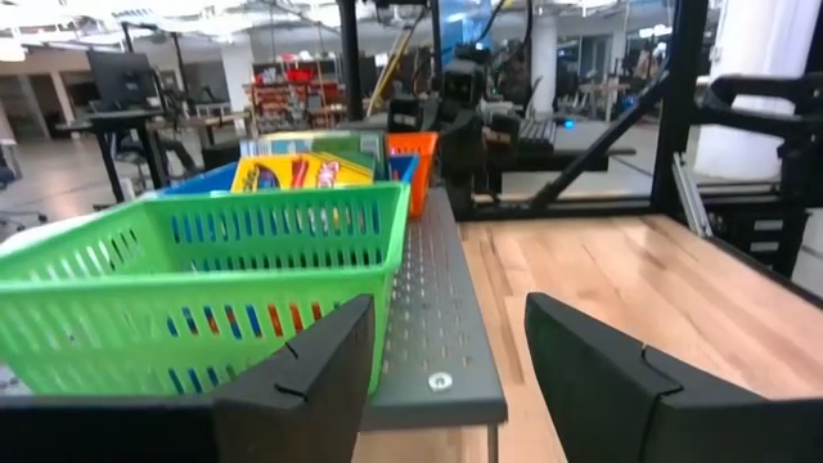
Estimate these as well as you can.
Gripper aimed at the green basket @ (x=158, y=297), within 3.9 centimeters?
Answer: no
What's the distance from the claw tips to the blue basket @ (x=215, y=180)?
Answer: 24.9 centimeters
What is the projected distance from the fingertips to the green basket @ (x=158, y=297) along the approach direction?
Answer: 2.2 centimeters
